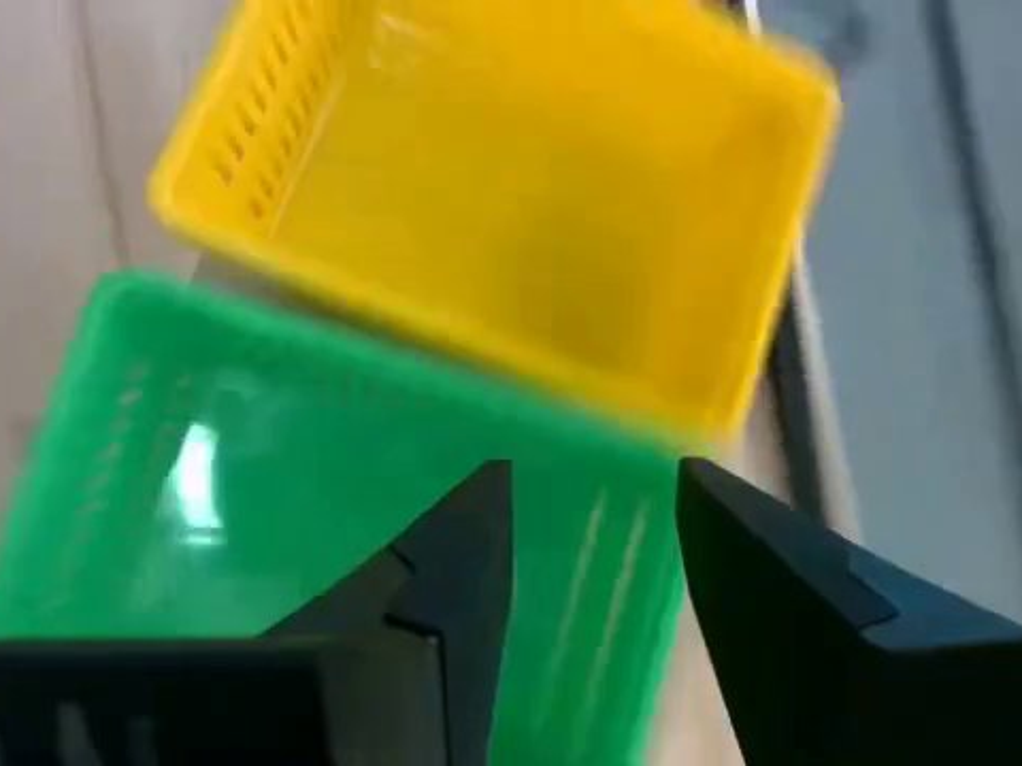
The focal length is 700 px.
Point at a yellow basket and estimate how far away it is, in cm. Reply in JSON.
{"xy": [516, 171], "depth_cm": 24.4}
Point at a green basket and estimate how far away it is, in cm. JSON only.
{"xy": [190, 560], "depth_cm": 19.3}
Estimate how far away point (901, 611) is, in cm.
6.4
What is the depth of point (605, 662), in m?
0.200
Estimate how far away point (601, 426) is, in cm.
17.8
